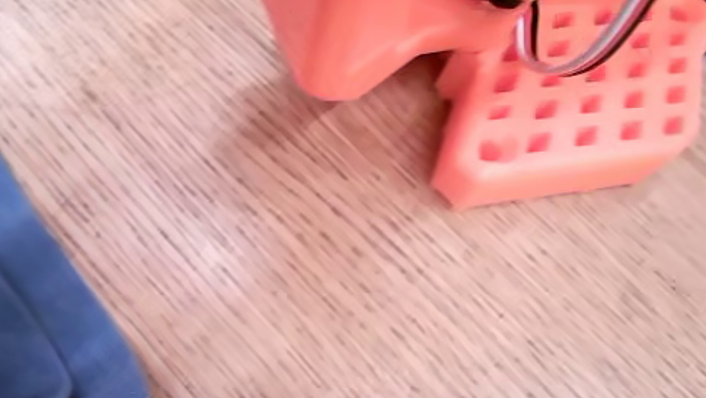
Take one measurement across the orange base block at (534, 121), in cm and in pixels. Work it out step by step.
Real size ≈ 7.5 cm
Endpoints: (438, 154), (702, 65)
Apparent size = √((702 − 438)² + (154 − 65)²) = 279 px
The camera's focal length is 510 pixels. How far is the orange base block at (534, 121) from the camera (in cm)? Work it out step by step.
Depth = focal length × real size ÷ apparent size = 510 × 7.5 ÷ 279 = 13.7 cm
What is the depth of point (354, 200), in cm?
14.2
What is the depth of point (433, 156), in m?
0.148
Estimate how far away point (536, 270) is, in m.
0.137
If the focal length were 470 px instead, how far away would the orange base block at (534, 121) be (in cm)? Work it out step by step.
Depth = focal length × real size ÷ apparent size = 470 × 7.5 ÷ 279 = 12.6 cm
